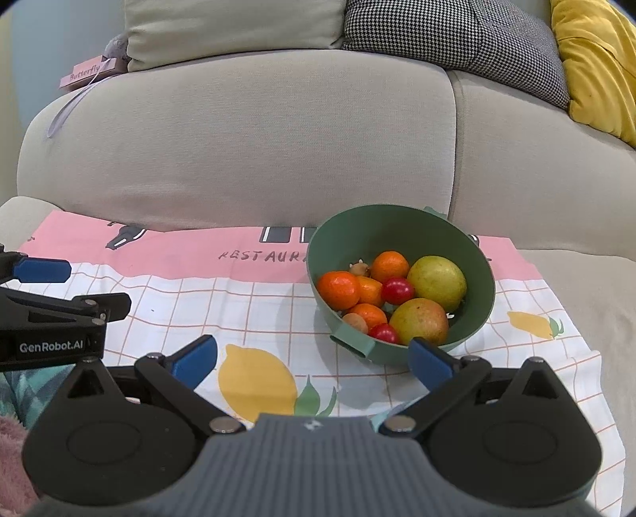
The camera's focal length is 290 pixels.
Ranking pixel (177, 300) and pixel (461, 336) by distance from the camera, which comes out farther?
pixel (177, 300)
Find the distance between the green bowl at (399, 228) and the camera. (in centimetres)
35.1 centimeters
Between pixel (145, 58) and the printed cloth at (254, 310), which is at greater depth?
pixel (145, 58)
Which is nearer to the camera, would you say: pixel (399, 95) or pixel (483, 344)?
pixel (483, 344)
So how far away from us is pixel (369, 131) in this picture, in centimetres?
40.6 centimeters
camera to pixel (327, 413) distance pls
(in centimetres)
23.7 centimeters
